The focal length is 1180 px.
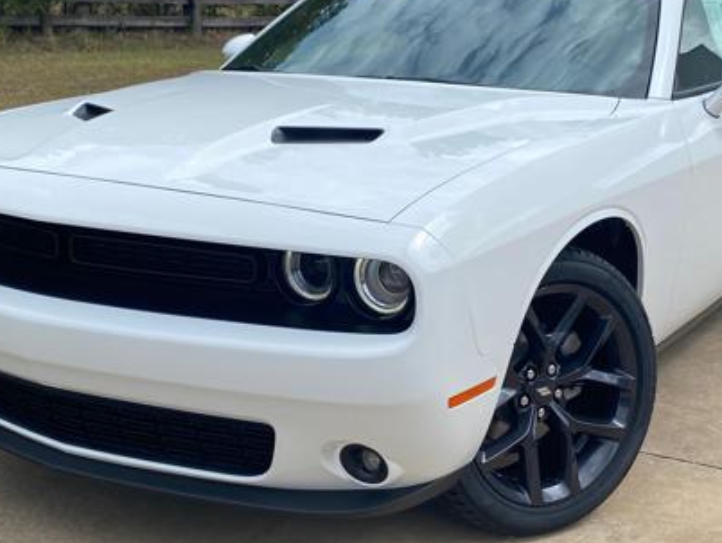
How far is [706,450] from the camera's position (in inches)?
137

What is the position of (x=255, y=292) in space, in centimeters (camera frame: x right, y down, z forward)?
(-22, 4, 248)

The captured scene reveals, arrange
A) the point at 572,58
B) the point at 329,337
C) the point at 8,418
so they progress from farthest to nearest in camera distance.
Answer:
the point at 572,58 > the point at 8,418 > the point at 329,337

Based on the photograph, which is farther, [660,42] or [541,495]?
[660,42]

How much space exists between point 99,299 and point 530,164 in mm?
1015

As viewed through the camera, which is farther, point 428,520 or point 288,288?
point 428,520

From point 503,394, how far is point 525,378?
0.29ft

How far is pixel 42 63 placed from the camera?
14.2 m

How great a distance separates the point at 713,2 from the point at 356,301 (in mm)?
2414

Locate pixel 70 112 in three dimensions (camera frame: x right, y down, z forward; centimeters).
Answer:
(-82, -45, 330)

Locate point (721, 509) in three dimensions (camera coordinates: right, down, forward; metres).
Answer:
(0.94, 0.62, 3.09)

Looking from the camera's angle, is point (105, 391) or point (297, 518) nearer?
point (105, 391)

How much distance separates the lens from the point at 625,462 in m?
3.03

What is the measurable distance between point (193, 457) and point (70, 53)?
1445 centimetres

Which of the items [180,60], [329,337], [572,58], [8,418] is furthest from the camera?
[180,60]

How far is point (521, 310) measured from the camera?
8.48 ft

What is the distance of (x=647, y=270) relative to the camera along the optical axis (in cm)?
321

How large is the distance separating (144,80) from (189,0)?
22.8 feet

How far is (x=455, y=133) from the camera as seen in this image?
290 cm

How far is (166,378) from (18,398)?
1.95 feet

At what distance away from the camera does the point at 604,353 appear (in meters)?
3.04

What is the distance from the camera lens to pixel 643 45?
11.8 ft

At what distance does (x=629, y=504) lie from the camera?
3.12 m
